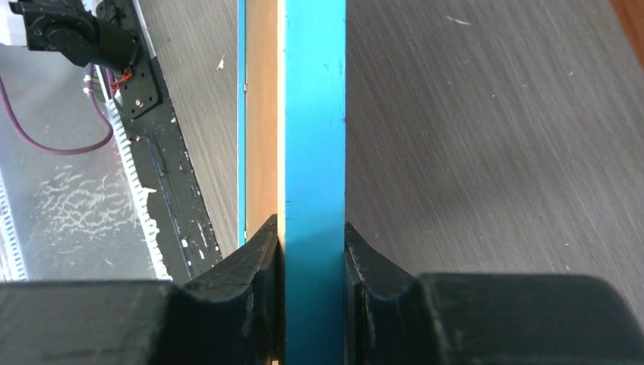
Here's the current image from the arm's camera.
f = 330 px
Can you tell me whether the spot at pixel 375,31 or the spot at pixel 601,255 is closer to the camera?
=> The spot at pixel 601,255.
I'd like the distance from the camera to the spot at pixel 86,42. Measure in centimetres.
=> 40.4 centimeters.
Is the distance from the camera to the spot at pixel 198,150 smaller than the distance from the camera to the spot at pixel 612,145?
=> No.
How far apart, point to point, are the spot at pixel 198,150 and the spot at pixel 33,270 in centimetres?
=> 46.5 centimeters.
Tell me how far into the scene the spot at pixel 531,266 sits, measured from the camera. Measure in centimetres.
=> 30.7 centimeters.
